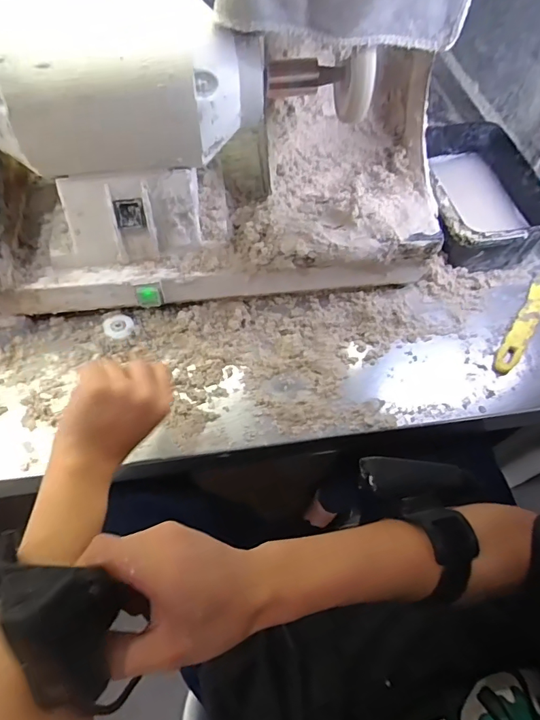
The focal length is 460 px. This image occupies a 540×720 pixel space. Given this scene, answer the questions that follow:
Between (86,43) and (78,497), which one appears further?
(86,43)

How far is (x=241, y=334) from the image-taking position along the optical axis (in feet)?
1.701

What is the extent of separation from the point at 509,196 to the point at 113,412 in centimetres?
57.0

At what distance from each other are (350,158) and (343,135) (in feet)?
0.092

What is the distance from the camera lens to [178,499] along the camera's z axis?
606 millimetres

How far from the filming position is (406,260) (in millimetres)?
507

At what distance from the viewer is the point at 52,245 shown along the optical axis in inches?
18.75

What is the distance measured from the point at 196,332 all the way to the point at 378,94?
34.3cm

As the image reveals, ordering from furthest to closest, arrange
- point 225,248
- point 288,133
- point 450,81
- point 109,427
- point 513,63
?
point 450,81, point 513,63, point 288,133, point 225,248, point 109,427

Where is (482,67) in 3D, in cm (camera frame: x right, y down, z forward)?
(31.3, -43.0, 73.5)

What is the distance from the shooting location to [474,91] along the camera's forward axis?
2.474ft

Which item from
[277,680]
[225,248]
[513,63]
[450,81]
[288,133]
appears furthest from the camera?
[450,81]

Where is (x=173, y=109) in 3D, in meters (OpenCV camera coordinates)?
(-0.077, -0.198, 0.381)

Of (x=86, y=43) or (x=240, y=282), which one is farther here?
(x=240, y=282)

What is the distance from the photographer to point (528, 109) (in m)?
0.649

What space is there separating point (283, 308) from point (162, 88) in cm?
24.8

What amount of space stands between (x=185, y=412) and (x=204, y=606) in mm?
245

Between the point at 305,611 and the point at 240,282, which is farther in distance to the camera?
the point at 240,282

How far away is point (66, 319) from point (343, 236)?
318 mm

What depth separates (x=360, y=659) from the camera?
37.5cm

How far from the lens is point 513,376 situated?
1.671 ft

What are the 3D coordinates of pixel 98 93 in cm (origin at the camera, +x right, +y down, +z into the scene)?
(-13.4, -20.5, 36.9)

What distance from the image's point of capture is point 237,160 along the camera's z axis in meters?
0.580
